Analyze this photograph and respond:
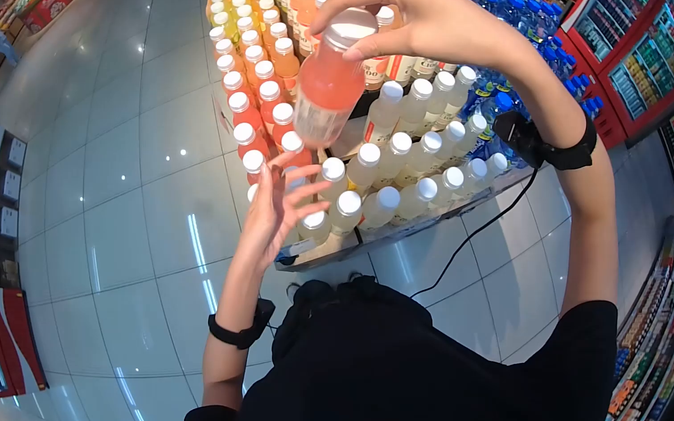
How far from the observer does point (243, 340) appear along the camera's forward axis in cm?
32.8

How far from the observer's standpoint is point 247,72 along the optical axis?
614 mm

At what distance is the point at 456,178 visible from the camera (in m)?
0.48

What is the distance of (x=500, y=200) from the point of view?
172.6 cm

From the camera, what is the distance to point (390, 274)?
5.037ft

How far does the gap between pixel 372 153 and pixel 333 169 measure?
77 mm

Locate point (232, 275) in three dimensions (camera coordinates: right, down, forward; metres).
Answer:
(-0.121, 0.079, 0.301)

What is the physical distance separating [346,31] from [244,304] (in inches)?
12.34

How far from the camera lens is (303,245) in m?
0.48

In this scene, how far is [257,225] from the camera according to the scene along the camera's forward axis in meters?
0.30

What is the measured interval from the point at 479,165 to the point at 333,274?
3.423ft

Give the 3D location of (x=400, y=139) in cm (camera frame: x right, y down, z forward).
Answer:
(11.8, -12.9, 48.6)

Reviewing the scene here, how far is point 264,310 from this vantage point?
0.37 metres

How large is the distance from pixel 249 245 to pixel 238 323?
112 millimetres

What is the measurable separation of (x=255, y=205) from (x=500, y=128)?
0.27m

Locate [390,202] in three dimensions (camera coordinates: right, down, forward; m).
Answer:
(0.093, -0.014, 0.466)

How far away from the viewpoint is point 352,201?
0.45m

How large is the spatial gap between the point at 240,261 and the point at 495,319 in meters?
1.76
